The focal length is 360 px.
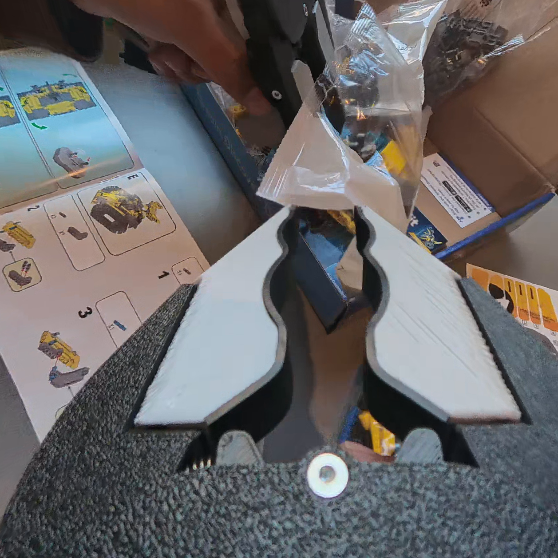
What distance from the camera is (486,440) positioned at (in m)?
0.058

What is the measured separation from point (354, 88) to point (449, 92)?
165 mm

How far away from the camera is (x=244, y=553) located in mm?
49

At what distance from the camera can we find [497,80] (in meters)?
0.296

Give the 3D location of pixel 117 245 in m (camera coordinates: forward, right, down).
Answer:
(0.272, -0.110, -0.026)

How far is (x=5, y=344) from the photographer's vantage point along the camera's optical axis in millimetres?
241

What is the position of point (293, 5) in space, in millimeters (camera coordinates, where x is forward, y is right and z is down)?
(171, 8, -141)

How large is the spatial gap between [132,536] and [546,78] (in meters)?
0.396

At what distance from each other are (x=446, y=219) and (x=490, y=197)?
0.058 m

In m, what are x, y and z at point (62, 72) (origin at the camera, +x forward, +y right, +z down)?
(0.344, -0.193, -0.192)

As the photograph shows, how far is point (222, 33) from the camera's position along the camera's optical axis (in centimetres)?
17.7

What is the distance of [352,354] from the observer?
0.260 m

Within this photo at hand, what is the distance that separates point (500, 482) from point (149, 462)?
2.09 inches

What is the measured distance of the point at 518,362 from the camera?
69 mm

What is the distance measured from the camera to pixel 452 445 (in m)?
0.063

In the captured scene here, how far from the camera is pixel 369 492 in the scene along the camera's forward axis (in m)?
0.052
